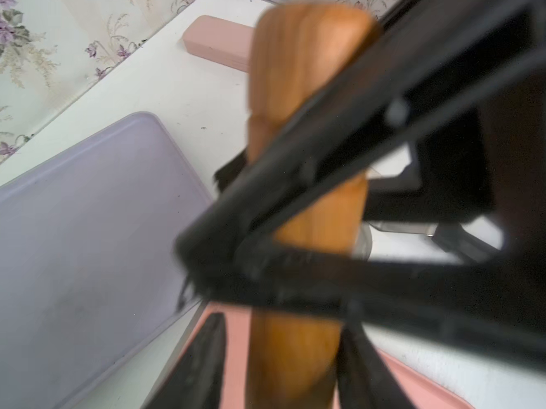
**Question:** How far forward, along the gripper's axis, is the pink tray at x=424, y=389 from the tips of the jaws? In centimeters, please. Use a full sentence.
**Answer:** The forward distance from the fingertips along the gripper's pointing direction to the pink tray at x=424, y=389 is 7.6 cm.

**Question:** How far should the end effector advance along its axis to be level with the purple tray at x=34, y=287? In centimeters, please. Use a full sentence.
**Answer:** In the gripper's forward direction, the gap from the tips to the purple tray at x=34, y=287 measures 15.4 cm.

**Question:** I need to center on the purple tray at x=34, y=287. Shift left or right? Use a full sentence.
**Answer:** For alignment with the purple tray at x=34, y=287, the direction of travel is left.

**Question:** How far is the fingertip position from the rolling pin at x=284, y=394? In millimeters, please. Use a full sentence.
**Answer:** Measured from the fingertips, the rolling pin at x=284, y=394 is 20 mm away.

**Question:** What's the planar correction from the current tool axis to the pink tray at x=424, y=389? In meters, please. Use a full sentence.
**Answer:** The in-plane displacement from the gripper axis to the pink tray at x=424, y=389 amounts to 0.129 m to the right and 0.193 m down.

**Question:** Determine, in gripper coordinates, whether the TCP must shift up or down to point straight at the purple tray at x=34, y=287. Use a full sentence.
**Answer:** For pointing at the purple tray at x=34, y=287, the required vertical shift in the gripper frame is down.

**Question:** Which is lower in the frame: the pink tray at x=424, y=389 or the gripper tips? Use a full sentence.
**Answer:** The pink tray at x=424, y=389 is lower in the frame.

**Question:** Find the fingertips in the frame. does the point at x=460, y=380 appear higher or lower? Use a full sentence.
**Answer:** In the frame, the point at x=460, y=380 appears lower than the fingertips.

